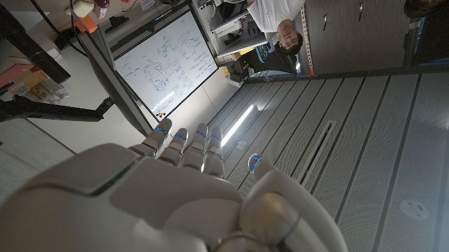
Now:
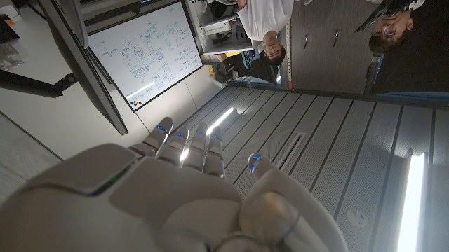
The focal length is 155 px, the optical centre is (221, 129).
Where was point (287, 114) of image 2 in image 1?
[312, 103]
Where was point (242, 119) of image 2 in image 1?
[264, 115]
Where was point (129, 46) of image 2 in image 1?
[149, 63]
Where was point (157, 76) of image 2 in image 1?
[177, 86]
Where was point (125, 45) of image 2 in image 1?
[145, 62]
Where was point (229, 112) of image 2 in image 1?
[249, 110]
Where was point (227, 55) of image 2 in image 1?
[241, 53]
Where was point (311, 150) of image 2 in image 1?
[346, 137]
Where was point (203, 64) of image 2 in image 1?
[218, 67]
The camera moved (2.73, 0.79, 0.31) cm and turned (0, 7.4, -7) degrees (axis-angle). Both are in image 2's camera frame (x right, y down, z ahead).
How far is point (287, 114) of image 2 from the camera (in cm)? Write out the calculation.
In image 1: (312, 103)
Lens distortion: small
Without the rotation = (312, 103) rotated by (0, -7.4, 7) degrees = (289, 114)
Shift in x = 289 − 287 = 2 px, too small to triangulate
Depth ≈ 194.6 cm
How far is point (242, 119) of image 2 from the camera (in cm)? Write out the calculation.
In image 1: (264, 115)
Lens distortion: small
Without the rotation = (264, 115) rotated by (0, -7.4, 7) degrees = (244, 119)
Shift in x = 244 − 242 = 2 px, too small to triangulate
Depth ≈ 215.1 cm
